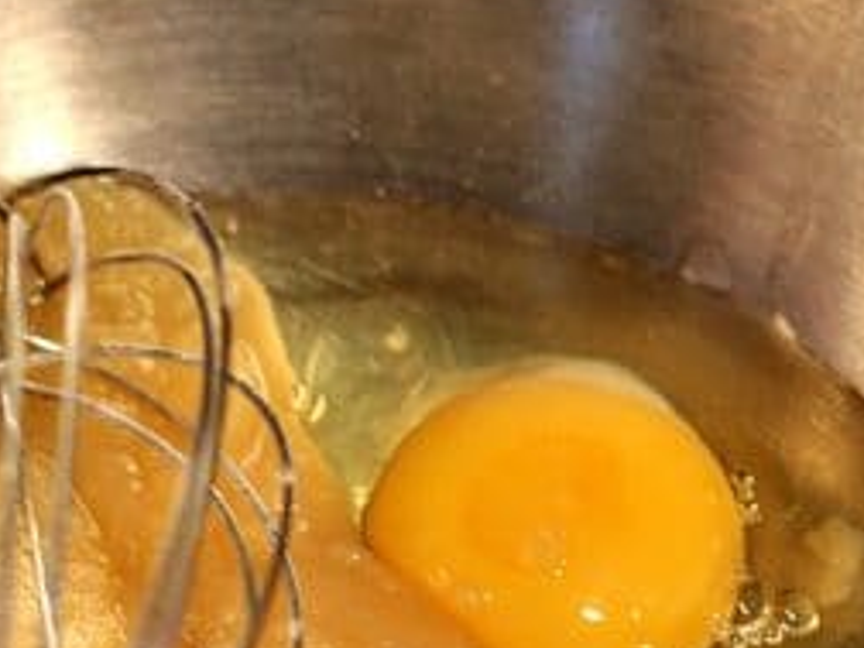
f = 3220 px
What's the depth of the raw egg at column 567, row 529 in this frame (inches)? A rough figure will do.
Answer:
13 in
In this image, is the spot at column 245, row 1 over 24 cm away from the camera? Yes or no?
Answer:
yes
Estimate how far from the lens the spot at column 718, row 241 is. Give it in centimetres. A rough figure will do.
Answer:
38 cm
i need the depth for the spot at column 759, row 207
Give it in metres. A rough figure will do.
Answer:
0.38 m
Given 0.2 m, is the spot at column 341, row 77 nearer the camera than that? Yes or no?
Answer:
no
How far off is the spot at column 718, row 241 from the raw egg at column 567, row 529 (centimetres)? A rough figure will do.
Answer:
5 cm
